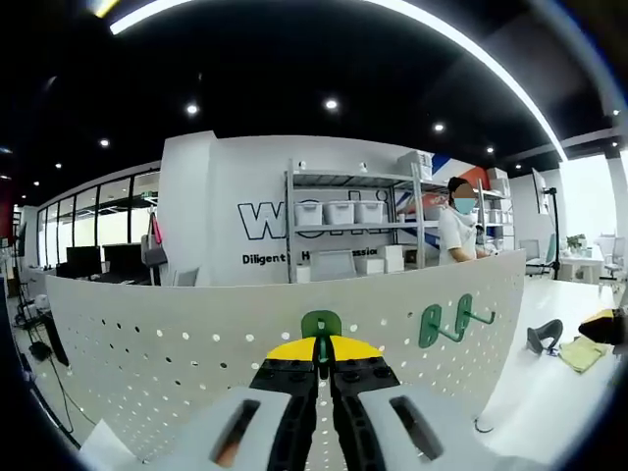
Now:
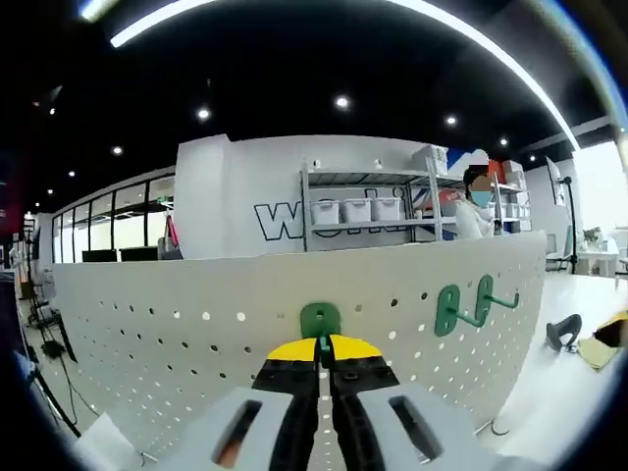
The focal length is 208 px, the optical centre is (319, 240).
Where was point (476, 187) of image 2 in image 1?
[459, 194]
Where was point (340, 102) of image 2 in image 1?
[329, 105]
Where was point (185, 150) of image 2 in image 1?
[172, 146]
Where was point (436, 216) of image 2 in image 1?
[418, 220]
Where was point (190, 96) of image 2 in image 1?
[180, 91]
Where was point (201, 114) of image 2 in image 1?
[189, 109]
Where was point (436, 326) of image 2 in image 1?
[419, 339]
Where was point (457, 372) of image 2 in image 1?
[440, 377]
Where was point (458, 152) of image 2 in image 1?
[444, 158]
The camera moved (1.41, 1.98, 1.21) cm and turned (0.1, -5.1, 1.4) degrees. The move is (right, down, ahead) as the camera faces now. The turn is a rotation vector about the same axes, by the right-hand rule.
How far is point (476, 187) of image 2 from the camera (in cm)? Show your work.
Same point in image 1: (459, 194)
Lens distortion: too large to triangulate
Depth ~ 112.6 cm
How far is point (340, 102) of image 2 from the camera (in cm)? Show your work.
Same point in image 1: (329, 105)
Lens distortion: too large to triangulate
Depth ~ 192.7 cm
